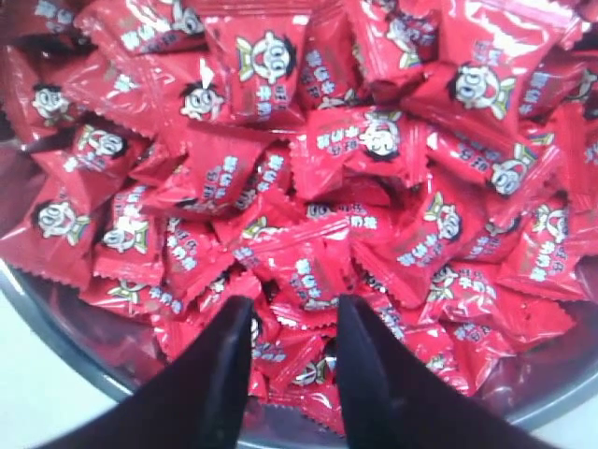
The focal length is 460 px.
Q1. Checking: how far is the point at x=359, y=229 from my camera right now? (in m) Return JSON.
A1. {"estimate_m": 0.155}

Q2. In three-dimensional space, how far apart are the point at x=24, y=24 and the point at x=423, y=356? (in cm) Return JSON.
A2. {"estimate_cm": 16.4}

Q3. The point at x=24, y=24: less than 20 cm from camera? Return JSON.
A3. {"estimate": true}

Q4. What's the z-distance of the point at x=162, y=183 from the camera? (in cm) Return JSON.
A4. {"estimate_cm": 15.3}

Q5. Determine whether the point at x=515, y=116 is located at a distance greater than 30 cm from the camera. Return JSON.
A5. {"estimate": false}

